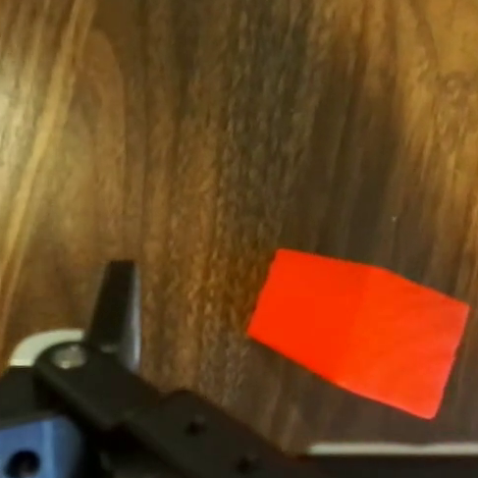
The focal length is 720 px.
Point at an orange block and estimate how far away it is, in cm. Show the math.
Position in the image: (358, 334)
Edges: (336, 385), (379, 267)
Apparent size = √((379 - 336)² + (385 - 267)²) = 126 px
Real size ≈ 2.9 cm
Distance from the camera = focal length × real size / apparent size = 720 × 2.9 / 126 = 16.6 cm
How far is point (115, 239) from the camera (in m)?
0.213
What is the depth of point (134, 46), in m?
0.212
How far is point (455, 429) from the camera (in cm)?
24.9
